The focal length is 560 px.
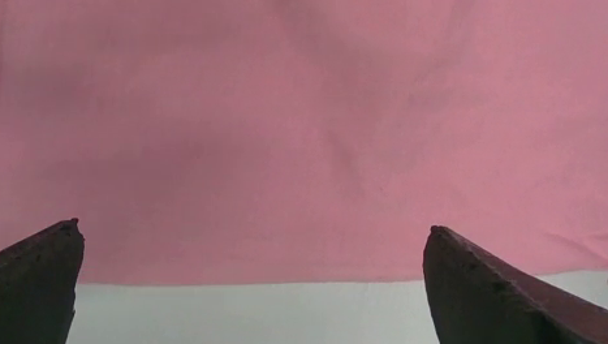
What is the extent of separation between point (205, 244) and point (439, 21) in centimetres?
13.7

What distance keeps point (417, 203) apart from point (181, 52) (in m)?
0.134

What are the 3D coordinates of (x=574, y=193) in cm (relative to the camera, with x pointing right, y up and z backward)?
(15.0, -1.2, -31.5)

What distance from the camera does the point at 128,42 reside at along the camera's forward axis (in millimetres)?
190

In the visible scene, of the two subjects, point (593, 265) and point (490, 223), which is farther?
point (593, 265)

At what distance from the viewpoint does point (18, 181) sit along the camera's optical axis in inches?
7.55

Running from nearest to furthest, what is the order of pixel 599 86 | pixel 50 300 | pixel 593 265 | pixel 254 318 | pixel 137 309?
pixel 50 300 < pixel 137 309 < pixel 254 318 < pixel 599 86 < pixel 593 265

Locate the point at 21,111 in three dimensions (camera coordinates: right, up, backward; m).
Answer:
(-0.096, 0.020, -0.184)

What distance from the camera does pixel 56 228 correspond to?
131mm

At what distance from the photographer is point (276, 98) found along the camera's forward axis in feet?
0.724

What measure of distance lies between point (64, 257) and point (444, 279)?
0.089 m

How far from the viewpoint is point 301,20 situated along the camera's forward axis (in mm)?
213

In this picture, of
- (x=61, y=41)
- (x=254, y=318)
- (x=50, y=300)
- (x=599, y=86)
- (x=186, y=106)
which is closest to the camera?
(x=50, y=300)

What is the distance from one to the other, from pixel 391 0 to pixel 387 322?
0.159 metres

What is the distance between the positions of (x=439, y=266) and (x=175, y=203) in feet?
0.388

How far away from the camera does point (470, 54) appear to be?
0.252 m

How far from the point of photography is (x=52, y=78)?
0.184 meters

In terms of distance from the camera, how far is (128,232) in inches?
8.47

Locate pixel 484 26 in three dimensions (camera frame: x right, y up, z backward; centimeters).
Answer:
(8.1, 6.5, -25.0)

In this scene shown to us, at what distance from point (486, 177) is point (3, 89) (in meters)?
0.218

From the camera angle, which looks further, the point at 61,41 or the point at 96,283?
the point at 96,283

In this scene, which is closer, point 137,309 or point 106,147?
point 106,147

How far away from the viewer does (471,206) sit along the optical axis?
0.936 feet
